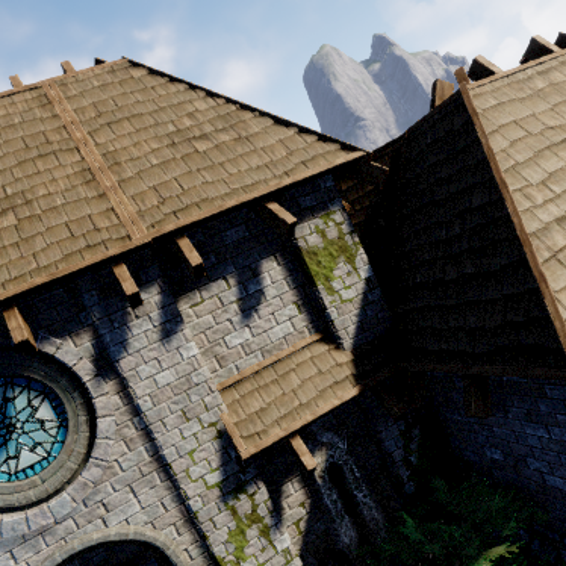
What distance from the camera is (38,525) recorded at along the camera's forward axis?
5.59m

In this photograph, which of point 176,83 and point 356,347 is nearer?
point 356,347

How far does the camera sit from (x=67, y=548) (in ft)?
18.3

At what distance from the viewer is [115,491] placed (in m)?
5.95

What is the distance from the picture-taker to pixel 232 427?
628 cm

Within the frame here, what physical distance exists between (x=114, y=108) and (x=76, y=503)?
5660mm

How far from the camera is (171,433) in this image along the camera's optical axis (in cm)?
616

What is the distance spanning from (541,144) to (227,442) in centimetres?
549

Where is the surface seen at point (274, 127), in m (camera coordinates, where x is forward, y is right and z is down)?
(7.54, -0.12, -2.27)

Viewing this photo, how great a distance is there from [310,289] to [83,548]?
14.9ft

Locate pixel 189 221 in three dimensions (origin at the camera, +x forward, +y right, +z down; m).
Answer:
(6.24, -1.17, -0.74)

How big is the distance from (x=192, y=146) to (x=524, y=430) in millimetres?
5916

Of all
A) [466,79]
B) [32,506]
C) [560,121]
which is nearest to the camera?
[32,506]

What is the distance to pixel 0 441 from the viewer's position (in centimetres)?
586

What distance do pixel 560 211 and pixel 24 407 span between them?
6770 mm

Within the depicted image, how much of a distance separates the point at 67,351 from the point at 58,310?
52 cm

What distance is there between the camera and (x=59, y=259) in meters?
5.90

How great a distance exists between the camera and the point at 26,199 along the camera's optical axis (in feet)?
21.2

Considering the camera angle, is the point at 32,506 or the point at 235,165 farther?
the point at 235,165

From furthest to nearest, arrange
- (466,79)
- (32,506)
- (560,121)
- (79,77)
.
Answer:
(79,77)
(466,79)
(560,121)
(32,506)

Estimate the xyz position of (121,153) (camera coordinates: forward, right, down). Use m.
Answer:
(7.06, -2.26, -1.77)

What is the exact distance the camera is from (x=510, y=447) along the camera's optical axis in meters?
6.31

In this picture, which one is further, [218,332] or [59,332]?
[218,332]
